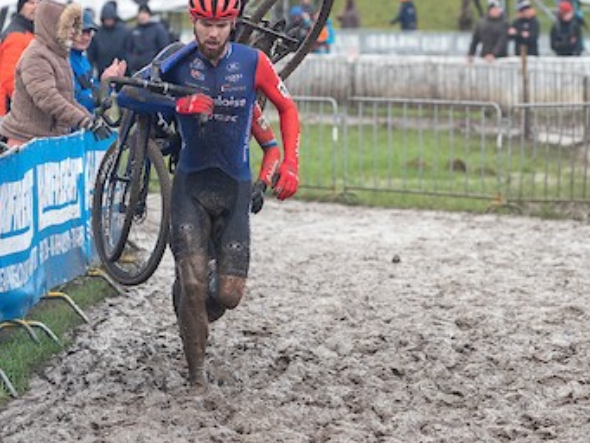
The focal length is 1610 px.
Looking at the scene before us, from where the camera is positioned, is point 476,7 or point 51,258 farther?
point 476,7

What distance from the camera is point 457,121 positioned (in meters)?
20.9

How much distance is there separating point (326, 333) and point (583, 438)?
114 inches

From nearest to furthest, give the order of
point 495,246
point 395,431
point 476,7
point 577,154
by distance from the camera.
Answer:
point 395,431, point 495,246, point 577,154, point 476,7

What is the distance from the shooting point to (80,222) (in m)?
11.8

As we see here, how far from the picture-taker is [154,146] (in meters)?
9.60

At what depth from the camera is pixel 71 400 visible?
8730mm

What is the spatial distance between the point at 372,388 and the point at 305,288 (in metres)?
3.27

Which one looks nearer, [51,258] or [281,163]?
[281,163]

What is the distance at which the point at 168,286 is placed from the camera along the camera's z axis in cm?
1245

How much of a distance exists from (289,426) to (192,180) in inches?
63.7

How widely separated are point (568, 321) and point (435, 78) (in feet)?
43.5

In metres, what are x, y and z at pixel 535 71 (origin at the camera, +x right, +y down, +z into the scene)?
(3.42, -2.13, 22.88)

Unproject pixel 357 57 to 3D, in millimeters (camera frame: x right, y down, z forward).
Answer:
(969, -2543, 24992)

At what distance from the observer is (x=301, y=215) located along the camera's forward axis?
16987 millimetres

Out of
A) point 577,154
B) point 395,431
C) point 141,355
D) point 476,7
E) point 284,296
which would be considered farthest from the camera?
point 476,7

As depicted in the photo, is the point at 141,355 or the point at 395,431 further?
the point at 141,355

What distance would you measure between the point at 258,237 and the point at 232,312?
12.4 feet

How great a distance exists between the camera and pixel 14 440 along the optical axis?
7.84 m

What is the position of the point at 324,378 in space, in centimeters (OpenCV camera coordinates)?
(17, 92, 945)

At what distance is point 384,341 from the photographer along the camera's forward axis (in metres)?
10.5

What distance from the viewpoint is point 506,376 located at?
31.5 ft

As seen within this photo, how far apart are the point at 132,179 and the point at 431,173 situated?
9836mm
